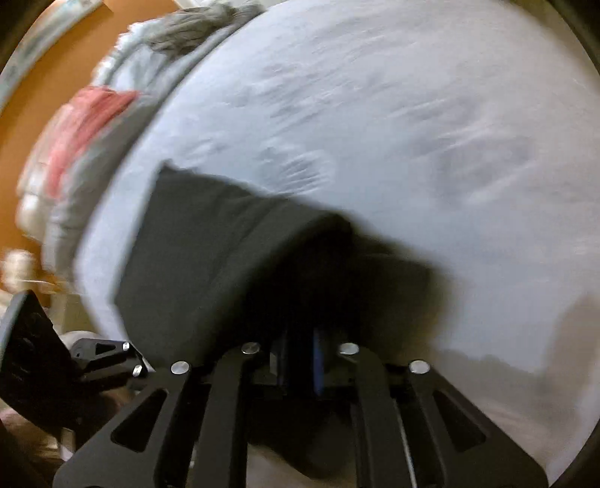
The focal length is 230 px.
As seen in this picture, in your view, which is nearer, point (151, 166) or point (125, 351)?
point (125, 351)

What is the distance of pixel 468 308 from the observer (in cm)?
10.0

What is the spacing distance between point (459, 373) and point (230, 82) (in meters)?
0.53

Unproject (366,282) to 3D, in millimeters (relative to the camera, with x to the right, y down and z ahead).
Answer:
(39, 22, 130)

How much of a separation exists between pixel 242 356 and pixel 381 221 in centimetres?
11.4

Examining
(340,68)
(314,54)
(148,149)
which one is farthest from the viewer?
(148,149)

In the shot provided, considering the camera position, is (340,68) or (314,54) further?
(314,54)

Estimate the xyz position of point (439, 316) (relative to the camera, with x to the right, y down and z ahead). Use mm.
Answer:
(78, 40, 107)

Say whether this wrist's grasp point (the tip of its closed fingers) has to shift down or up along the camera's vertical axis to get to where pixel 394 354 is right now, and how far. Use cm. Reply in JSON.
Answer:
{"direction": "down", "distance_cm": 2.5}

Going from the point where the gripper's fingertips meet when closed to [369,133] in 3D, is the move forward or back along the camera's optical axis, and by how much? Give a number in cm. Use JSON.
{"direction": "forward", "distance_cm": 4.3}

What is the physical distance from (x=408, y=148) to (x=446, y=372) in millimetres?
155

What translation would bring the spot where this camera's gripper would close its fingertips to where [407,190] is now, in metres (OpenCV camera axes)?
(0.072, -0.073, 0.012)

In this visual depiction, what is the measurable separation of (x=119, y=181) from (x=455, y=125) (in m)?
0.72

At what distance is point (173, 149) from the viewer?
1.122 ft

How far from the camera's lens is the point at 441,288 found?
112 mm

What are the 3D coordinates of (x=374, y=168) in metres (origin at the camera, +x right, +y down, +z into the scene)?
(0.055, -0.056, 0.158)

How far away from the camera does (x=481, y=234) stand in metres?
0.11

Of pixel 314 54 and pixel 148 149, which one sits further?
pixel 148 149

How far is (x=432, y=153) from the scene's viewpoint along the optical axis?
0.463 ft

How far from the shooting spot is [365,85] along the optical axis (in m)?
0.20

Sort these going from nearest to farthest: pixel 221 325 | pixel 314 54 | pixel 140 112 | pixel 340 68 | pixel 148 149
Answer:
pixel 221 325 → pixel 340 68 → pixel 314 54 → pixel 148 149 → pixel 140 112

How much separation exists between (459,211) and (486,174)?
4.1 cm

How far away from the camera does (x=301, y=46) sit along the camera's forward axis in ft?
1.03

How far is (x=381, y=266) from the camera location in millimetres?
131

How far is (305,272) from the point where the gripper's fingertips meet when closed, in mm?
29

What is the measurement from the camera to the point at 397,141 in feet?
0.52
